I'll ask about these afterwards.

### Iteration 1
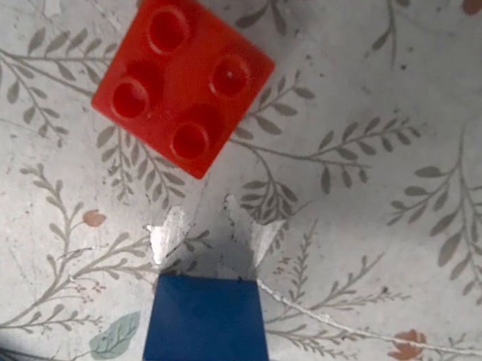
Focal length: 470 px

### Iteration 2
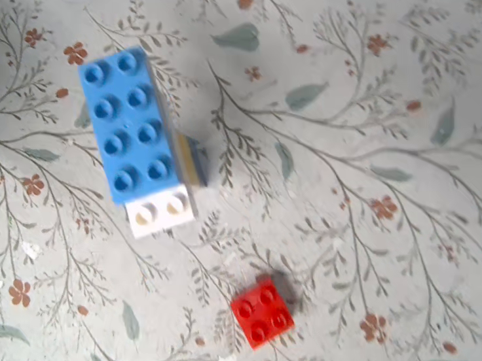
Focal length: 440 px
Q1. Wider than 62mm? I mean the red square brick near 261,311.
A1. No.

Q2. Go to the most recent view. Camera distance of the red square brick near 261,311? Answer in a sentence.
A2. The camera is separated from the red square brick near 261,311 by 286mm.

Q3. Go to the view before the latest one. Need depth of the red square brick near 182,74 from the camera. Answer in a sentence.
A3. The red square brick near 182,74 has a depth from the camera of 107mm.

